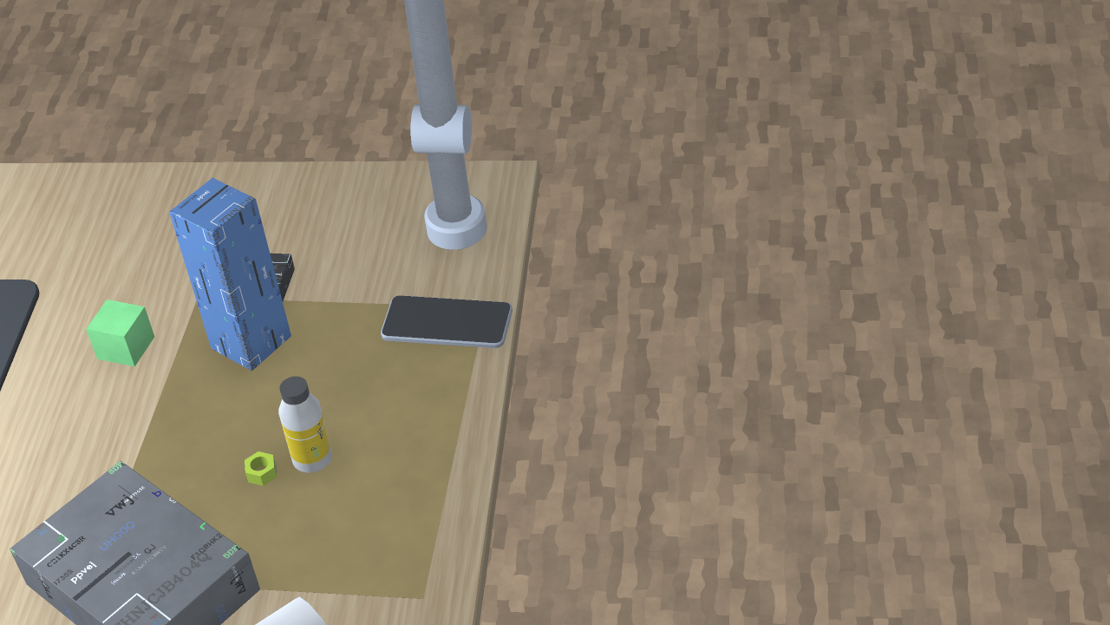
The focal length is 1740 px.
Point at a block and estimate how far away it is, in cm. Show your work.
Pixel: (120, 332)
Edge pixels: (88, 326), (153, 339)
Size in pixels = √((153 − 88)² + (339 − 326)²) = 66 px
Physical size ≈ 7.8 cm
Depth = focal length × physical size ÷ size in pixels = 1740 × 7.8 ÷ 66 = 205.6 cm
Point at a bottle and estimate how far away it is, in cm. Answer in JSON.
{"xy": [303, 426], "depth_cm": 188.6}
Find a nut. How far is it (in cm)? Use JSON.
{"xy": [257, 463], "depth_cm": 194.5}
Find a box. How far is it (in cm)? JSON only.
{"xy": [133, 558], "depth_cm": 179.0}
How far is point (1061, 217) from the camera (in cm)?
335.2
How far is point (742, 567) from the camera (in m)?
2.823
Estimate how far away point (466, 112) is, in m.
2.081
